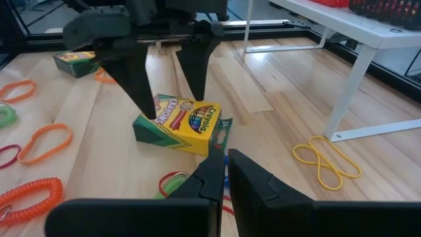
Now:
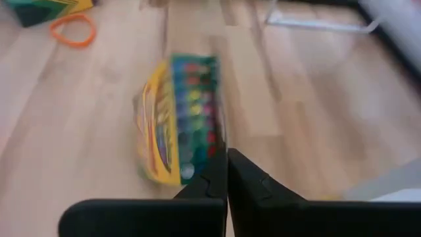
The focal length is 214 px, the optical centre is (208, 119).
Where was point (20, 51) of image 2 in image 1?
[78, 90]
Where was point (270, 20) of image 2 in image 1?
[247, 51]
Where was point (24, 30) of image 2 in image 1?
[77, 79]
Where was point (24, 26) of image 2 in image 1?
[77, 77]
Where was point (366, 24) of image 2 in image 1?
[317, 43]
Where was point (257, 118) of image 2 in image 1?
[253, 103]
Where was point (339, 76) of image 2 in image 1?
[307, 73]
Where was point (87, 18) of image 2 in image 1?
hidden
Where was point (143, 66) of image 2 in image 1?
[164, 87]
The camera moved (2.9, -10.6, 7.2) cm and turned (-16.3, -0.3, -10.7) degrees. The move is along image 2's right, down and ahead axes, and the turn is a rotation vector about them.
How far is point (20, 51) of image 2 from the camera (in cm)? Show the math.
Match in image 1: (78, 90)
Lens distortion: small
Without the rotation = (78, 90) rotated by (16.3, 0.3, 10.7) degrees = (81, -3)
Disparity in x = 81 - 20 = 61 px
Pixels from centre = 81 - 208 = -127 px
Depth = (focal length × move right - pixels from centre × move ahead) / disparity = (214 × 2.9 - (-127) × 7.2) / 61 = (620.6 - (-914.4)) / 61 = 1535 / 61 = 25.2 cm
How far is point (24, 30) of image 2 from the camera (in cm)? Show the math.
Match in image 1: (77, 79)
Lens distortion: small
Without the rotation = (77, 79) rotated by (16.3, 0.3, 10.7) degrees = (80, -17)
Disparity in x = 80 - 24 = 56 px
Pixels from centre = 80 - 208 = -128 px
Depth = (focal length × move right - pixels from centre × move ahead) / disparity = (214 × 2.9 - (-128) × 7.2) / 56 = (620.6 - (-921.6)) / 56 = 1542.2 / 56 = 27.5 cm
